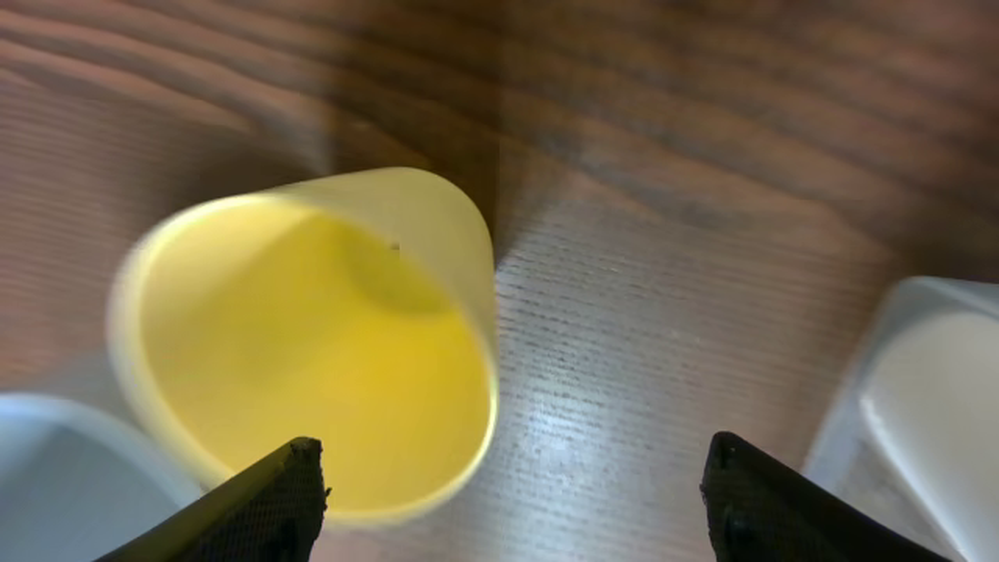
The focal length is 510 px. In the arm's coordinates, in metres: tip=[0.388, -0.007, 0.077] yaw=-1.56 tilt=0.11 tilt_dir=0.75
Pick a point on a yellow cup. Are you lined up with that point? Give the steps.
Yellow cup: pixel (320, 342)
Going straight down, the gripper lands at: (521, 284)
Gap right in the image: about -0.059 m
Gap up in the image: about -0.006 m
Image right, in the arm's axes = (cos(yaw), sin(yaw)) = (cos(-1.56), sin(-1.56)) = (0.011, -1.000)
Image up, in the arm's axes = (-sin(yaw), cos(yaw)) = (1.000, 0.011)
Move = gap right * image right + gap up * image up = -0.059 * (0.011, -1.000) + (-0.006) * (1.000, 0.011) = (-0.007, 0.059) m
Target = tip + move = (0.388, -0.007) + (-0.007, 0.059) = (0.381, 0.052) m
Length of the move = sqrt((-0.007)^2 + 0.059^2) = 0.059 m
Lined up (within 0.02 m)? 0.059 >= 0.02, so no
